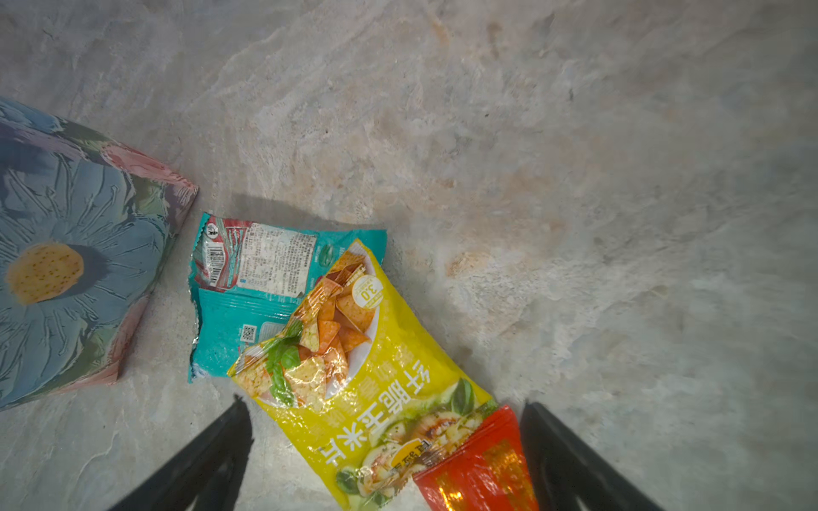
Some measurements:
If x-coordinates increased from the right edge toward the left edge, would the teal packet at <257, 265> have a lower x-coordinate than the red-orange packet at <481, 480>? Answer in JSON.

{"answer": "no"}

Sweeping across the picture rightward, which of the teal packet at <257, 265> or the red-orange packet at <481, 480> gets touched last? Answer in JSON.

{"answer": "the red-orange packet"}

